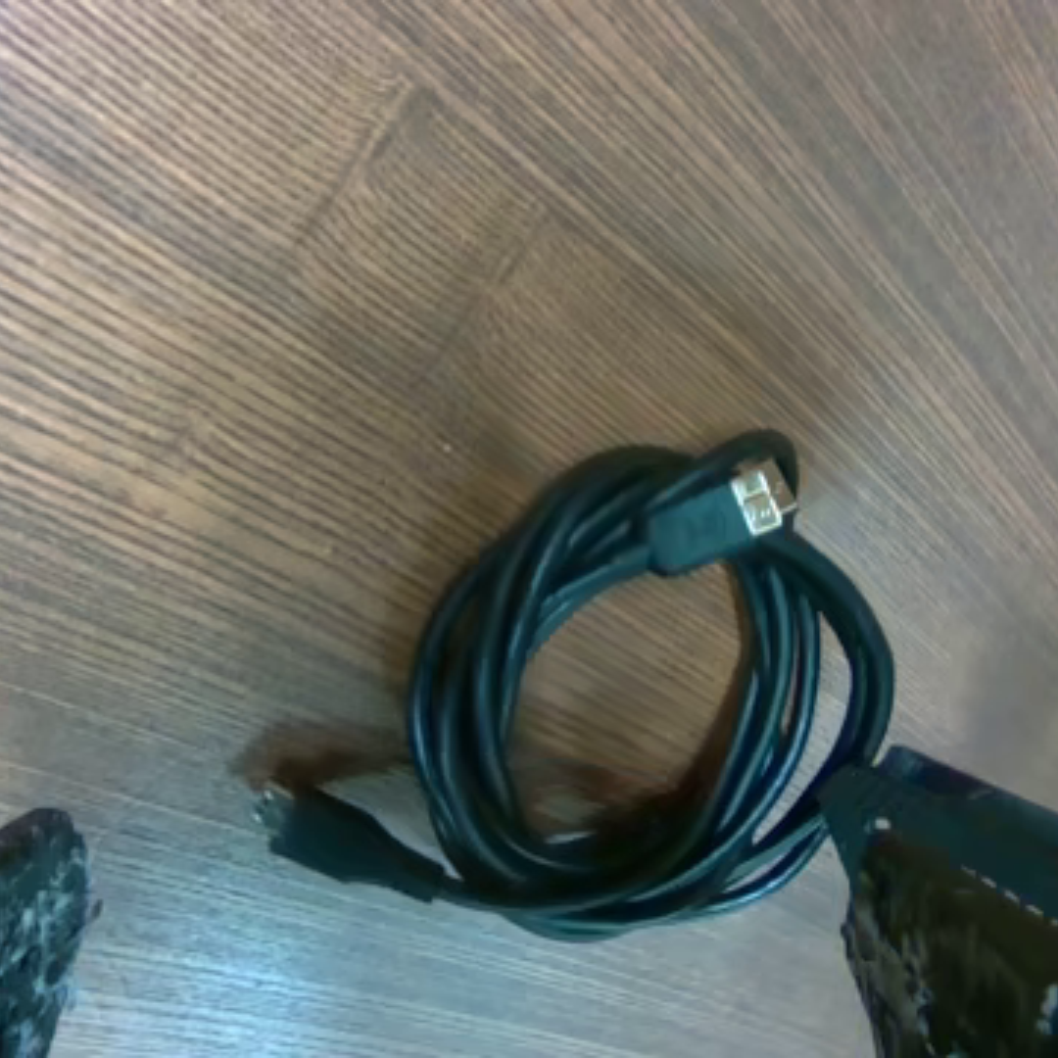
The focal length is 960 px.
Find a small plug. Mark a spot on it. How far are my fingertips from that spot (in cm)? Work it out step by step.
Where the fingertips would meet: pixel (471, 869), depth ≈ 9.5 cm
Small plug: pixel (333, 839), depth ≈ 20.9 cm
Forward = object depth - fingertip depth = 20.9 - 9.5 = 11.4 cm
Right of the fingertips ≈ -3.2 cm
Down from the fingertips ≈ 3.4 cm
Straight-line distance = √(forward² + right² + down²) = √(11.4² + (-3.2)² + 3.4²) = 12.3 cm
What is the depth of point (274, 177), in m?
0.168
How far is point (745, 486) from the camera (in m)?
0.192
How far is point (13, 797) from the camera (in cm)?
18.3
